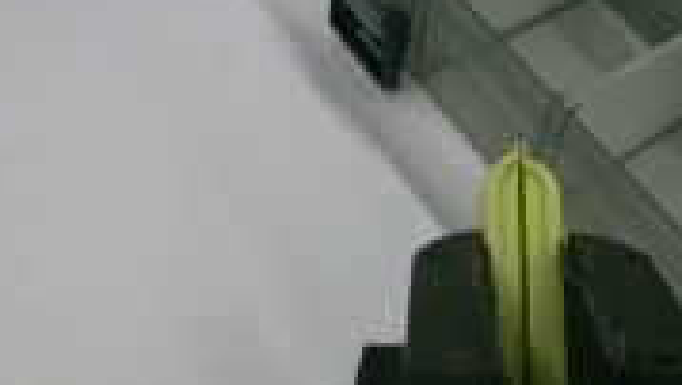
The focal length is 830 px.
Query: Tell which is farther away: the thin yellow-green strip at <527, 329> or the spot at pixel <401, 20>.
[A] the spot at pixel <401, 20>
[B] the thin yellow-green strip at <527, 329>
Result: [A]
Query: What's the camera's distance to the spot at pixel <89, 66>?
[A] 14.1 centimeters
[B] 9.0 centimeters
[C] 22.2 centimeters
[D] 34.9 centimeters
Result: [C]
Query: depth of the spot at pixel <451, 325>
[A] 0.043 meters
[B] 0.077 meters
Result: [B]
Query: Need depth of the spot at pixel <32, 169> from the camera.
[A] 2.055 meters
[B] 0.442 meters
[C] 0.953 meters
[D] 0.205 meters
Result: [D]
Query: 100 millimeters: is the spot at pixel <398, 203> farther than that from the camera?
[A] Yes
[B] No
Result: [A]
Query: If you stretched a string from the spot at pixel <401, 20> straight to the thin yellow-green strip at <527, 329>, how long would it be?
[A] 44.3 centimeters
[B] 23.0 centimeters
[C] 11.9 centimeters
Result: [C]
